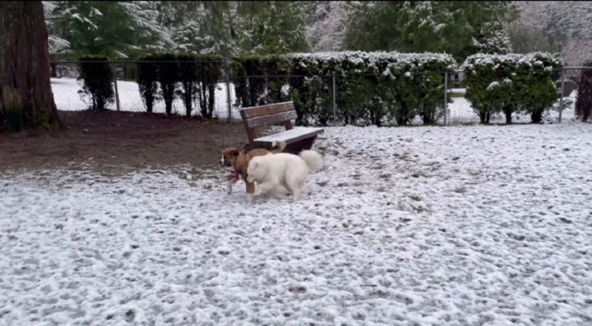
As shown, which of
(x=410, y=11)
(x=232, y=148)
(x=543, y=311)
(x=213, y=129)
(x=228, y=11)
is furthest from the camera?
(x=213, y=129)

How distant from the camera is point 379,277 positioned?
3.58 meters

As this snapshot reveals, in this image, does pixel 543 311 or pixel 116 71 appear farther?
pixel 116 71

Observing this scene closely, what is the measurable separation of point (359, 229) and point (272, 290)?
53.9 inches

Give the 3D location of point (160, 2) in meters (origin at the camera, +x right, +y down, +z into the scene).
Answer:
(-0.89, -1.04, 3.12)

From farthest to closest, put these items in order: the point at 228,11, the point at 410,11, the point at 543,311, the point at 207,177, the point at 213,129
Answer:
the point at 213,129 → the point at 207,177 → the point at 228,11 → the point at 543,311 → the point at 410,11

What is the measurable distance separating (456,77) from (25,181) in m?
9.55

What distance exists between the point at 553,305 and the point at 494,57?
358 inches

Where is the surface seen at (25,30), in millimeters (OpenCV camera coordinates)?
(-4489, -2204, 7945)

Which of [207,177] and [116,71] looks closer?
[207,177]

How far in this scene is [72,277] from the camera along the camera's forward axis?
3.63m

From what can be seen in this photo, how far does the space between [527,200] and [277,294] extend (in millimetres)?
3321

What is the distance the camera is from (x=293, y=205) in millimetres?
5266

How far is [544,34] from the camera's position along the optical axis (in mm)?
4016

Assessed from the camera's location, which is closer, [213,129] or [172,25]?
[172,25]

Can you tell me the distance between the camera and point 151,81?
1187cm

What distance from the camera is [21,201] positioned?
537 cm

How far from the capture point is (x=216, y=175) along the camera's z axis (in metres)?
6.69

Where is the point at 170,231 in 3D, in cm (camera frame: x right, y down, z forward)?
(-119, 65, 455)

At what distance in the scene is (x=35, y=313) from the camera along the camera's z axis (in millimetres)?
3139

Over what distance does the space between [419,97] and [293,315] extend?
367 inches

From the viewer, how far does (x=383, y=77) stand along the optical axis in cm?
1127

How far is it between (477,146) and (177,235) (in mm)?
6165
